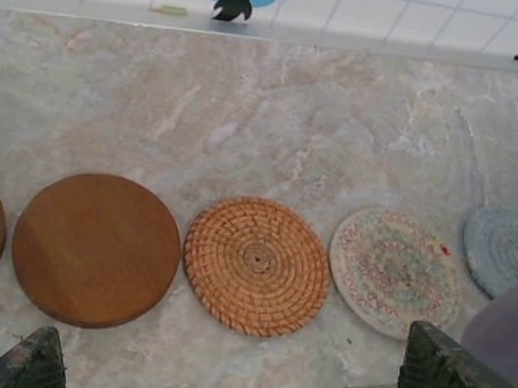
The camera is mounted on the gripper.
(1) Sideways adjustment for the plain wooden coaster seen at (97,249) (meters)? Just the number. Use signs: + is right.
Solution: -0.086
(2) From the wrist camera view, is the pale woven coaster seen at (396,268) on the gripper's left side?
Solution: no
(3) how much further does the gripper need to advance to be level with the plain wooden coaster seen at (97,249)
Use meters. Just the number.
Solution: 0.213
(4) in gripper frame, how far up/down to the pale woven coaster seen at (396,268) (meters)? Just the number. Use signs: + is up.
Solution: -0.177
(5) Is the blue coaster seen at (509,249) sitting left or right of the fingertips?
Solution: right
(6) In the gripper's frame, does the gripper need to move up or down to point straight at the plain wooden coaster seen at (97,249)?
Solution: down
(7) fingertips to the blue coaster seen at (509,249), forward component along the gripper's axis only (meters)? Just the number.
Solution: 0.290
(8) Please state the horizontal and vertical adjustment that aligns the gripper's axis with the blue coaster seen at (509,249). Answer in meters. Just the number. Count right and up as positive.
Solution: (0.235, -0.187)
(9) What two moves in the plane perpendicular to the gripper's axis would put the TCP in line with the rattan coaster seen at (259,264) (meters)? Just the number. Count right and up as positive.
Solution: (0.021, -0.159)
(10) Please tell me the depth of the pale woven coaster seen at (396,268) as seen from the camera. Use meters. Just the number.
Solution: 0.399
